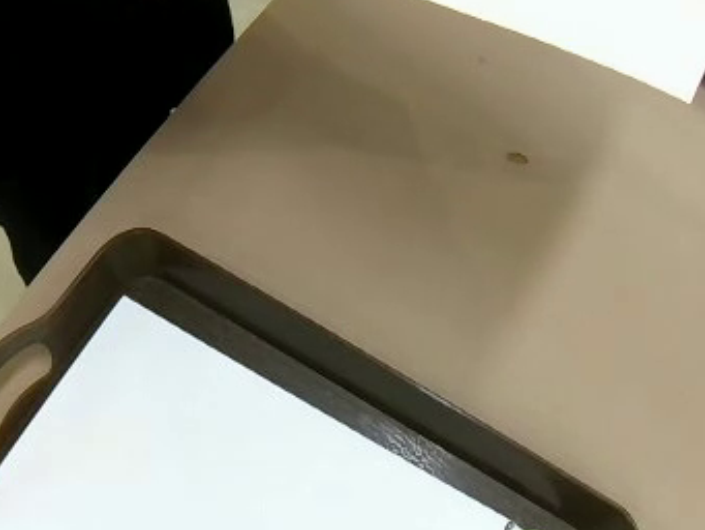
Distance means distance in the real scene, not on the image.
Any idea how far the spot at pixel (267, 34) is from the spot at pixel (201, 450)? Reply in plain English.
That's roughly 341 millimetres.
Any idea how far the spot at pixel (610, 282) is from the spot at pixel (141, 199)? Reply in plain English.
That's roughly 341 millimetres.
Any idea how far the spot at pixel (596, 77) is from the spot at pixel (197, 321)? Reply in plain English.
That's roughly 397 millimetres.
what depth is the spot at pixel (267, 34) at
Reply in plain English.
It's roughly 592 millimetres from the lens.
